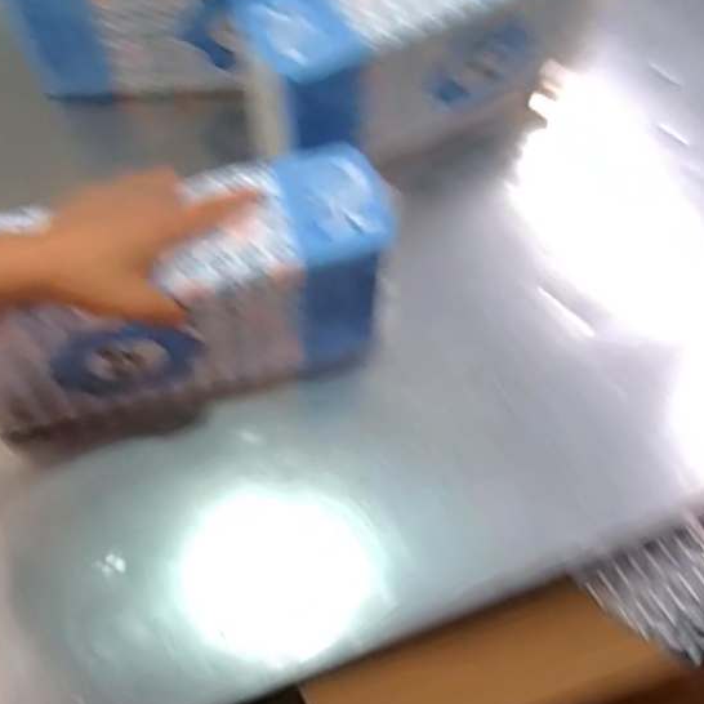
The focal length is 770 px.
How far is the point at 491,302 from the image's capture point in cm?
66.9

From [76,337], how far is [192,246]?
96 millimetres

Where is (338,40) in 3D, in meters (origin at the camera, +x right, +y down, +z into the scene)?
(-0.011, -0.242, 0.589)

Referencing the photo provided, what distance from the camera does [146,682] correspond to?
1.802 ft

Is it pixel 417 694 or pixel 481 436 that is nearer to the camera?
pixel 417 694

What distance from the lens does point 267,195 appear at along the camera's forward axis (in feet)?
1.739

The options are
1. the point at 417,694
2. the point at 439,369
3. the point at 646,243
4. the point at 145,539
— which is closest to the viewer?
the point at 417,694

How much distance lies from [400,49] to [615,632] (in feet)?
1.528

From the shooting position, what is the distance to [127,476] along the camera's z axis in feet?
2.043

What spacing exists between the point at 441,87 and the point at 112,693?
554 millimetres

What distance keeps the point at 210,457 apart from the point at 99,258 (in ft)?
0.777

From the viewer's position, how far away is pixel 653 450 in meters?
0.650

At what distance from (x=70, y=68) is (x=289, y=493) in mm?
452

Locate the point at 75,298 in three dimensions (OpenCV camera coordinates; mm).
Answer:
(-163, -32, 451)

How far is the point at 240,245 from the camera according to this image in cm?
49.9

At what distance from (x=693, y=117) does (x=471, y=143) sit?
240 mm

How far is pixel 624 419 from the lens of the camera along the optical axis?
0.660 m

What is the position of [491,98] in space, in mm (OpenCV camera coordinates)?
(136, -248, 744)

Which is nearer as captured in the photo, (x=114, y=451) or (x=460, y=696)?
(x=460, y=696)

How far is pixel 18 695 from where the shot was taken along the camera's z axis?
1.788ft

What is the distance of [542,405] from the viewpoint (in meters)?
0.672

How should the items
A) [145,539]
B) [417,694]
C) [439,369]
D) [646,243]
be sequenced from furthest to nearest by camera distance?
[646,243]
[439,369]
[145,539]
[417,694]

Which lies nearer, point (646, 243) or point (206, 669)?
point (206, 669)
